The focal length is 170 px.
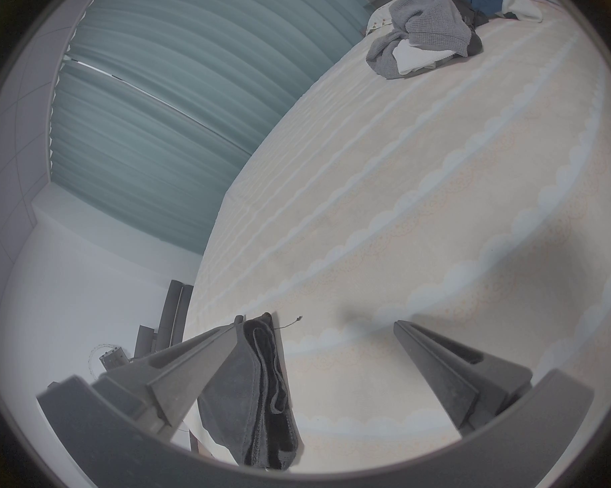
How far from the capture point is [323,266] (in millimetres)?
180

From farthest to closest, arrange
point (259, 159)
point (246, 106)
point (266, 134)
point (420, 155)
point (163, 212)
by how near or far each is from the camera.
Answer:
1. point (163, 212)
2. point (266, 134)
3. point (246, 106)
4. point (259, 159)
5. point (420, 155)

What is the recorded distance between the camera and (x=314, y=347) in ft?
0.485

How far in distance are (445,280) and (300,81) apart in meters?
1.507

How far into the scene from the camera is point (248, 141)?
1.276m

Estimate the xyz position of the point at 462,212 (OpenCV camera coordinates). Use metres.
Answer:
(0.110, -0.022, 0.094)

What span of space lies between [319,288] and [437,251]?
11.2 cm

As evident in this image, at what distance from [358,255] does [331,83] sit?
2.217 ft

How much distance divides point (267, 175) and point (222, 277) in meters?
0.323

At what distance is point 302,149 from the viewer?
14.78 inches

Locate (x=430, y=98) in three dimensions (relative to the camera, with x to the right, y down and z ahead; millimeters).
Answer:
(152, -178, 142)

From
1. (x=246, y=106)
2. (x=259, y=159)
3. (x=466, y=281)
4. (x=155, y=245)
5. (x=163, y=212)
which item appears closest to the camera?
(x=466, y=281)

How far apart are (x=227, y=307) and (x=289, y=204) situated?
9.80 inches

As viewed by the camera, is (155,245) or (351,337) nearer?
(351,337)

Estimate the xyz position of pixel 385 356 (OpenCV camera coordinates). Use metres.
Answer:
(0.054, 0.077, 0.101)

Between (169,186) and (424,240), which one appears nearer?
(424,240)

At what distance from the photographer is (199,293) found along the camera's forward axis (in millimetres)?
633

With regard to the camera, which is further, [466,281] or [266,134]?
[266,134]

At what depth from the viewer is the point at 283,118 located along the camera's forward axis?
879 millimetres

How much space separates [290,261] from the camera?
23.1 centimetres

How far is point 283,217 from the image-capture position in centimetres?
29.8

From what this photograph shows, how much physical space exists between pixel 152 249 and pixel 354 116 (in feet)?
8.319

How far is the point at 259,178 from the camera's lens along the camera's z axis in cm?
57.8
